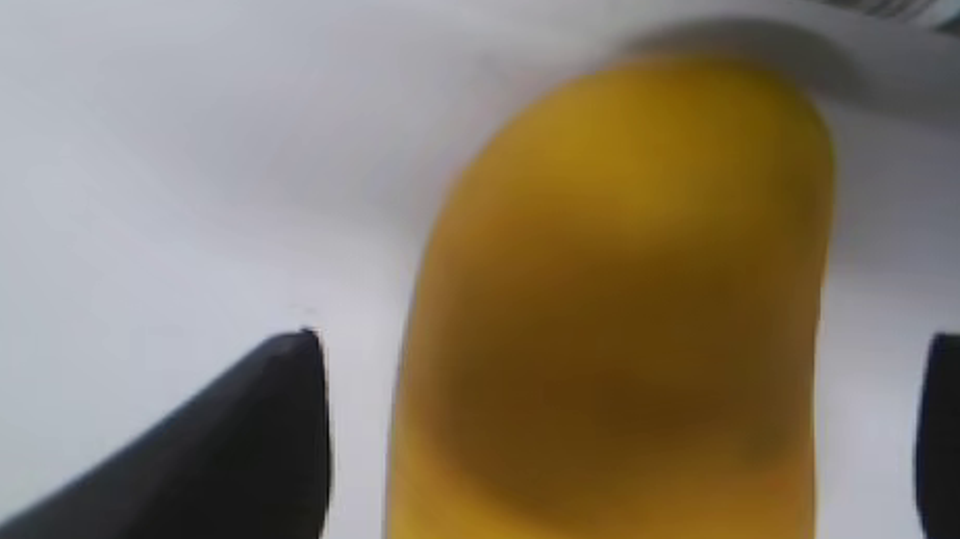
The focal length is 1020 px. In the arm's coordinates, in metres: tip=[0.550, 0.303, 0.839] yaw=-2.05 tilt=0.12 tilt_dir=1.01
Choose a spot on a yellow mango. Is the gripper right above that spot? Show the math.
Yellow mango: pixel (602, 494)
Where the gripper would land: (629, 374)
Offset right in the picture ≈ -0.003 m
Offset up in the picture ≈ -0.015 m
Picture right, in the arm's axes = (cos(yaw), sin(yaw)) = (cos(-2.05), sin(-2.05)) = (-0.461, -0.887)
Picture up, in the arm's axes = (-sin(yaw), cos(yaw)) = (0.887, -0.461)
Move = offset right × picture right + offset up × picture up = -0.003 × (-0.461, -0.887) + (-0.015) × (0.887, -0.461) = (-0.012, 0.010) m
Goal = tip + move = (0.550, 0.303) + (-0.012, 0.010) = (0.538, 0.313) m
Distance to move = √((-0.012)² + 0.010²) = 0.016 m
Lined up (within 0.02 m)? 0.016 < 0.02, so yes
